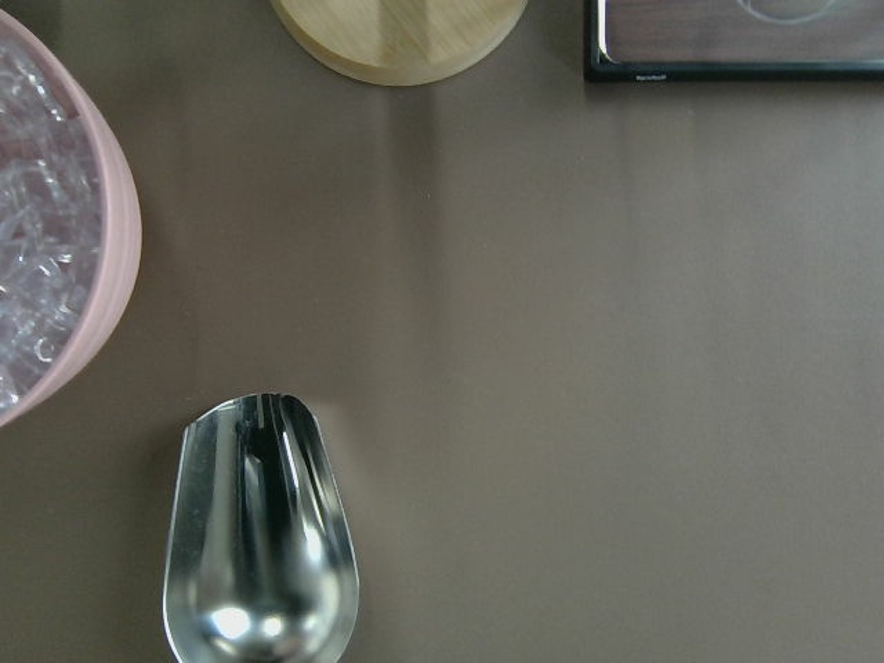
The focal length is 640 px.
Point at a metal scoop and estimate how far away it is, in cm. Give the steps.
Pixel: (263, 580)
Opposite edges: (171, 528), (347, 528)
Apparent size = 347 - 171 = 176 px
Real size: about 8.9 cm
Distance from the camera = focal length * real size / apparent size = 640 * 8.9 / 176 = 32.4 cm
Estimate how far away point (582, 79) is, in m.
0.346
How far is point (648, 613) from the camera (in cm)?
34.9
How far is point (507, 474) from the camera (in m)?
0.349
